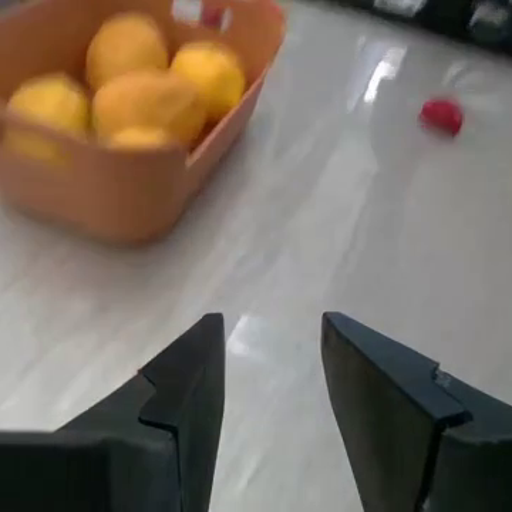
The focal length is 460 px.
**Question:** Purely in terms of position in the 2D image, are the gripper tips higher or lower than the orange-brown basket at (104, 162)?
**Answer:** lower

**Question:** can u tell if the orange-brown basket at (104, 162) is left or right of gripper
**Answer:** left

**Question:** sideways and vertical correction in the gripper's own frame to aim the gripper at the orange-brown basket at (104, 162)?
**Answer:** 6.7 cm left, then 2.6 cm up

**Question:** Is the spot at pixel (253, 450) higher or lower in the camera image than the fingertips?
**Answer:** lower

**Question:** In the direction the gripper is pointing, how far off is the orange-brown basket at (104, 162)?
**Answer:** 11.6 cm

